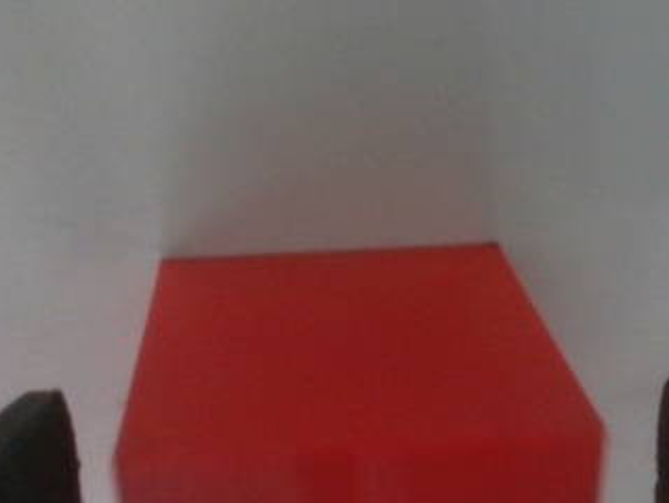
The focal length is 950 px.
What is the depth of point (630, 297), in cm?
15.2
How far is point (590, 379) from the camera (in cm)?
15.7
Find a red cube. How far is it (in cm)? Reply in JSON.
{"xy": [362, 434], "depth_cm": 10.6}
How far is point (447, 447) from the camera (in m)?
0.107
